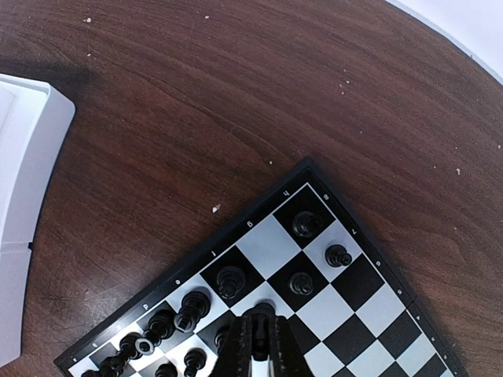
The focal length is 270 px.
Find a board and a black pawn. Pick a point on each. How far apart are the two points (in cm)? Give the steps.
Board: pixel (362, 325), depth ≈ 16.6 cm
Black pawn: pixel (338, 257), depth ≈ 16.3 cm
Gap in the image plane ≈ 6.1 cm
Depth gap = 16.6 - 16.3 = 0.3 cm
Distance = √(gap in the image plane² + depth gap²) = √(6.1² + 0.3²) = 6.1 cm
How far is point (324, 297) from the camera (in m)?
0.169
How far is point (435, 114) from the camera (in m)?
0.210
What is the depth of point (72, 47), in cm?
20.7
